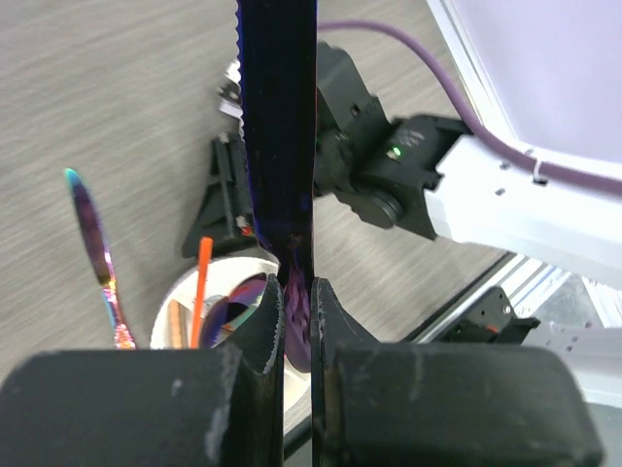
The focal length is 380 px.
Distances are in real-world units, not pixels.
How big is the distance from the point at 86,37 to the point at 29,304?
26.4cm

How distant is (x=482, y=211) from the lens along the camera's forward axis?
223 mm

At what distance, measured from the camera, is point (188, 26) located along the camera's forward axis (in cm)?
40.8

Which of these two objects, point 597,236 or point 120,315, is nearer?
point 597,236

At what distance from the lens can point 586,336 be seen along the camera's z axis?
32.4 centimetres

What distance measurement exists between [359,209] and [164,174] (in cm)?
22.3

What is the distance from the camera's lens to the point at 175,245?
400 mm

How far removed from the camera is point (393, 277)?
1.619 ft

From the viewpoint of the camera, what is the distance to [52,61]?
1.193 feet

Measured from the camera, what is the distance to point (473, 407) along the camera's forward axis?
0.031 m

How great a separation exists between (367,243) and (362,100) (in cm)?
23.1

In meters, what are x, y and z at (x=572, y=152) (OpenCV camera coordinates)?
(0.403, -0.128, 0.583)

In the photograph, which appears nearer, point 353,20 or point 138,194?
point 138,194

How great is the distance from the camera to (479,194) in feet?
0.725

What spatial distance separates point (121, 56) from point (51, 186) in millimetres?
147

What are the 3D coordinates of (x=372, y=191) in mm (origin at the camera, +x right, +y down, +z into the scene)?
(43, -31, 270)

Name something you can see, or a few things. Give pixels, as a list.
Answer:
- knife (277, 126)

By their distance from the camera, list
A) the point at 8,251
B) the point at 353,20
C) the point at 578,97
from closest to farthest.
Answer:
the point at 8,251
the point at 353,20
the point at 578,97
